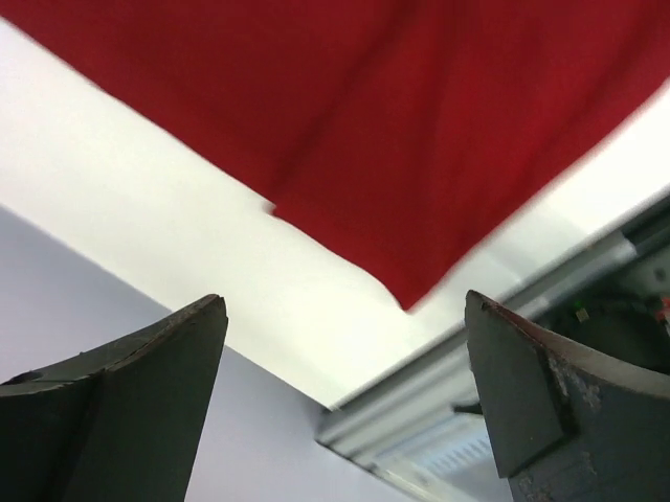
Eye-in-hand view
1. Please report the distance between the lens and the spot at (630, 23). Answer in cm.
That's 19.2 cm.
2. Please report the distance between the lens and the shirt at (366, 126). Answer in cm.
That's 24.3 cm.
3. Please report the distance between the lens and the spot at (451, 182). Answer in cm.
That's 25.4 cm.
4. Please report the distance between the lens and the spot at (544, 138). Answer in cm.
That's 22.8 cm.
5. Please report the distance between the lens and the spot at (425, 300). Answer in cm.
That's 31.4 cm.
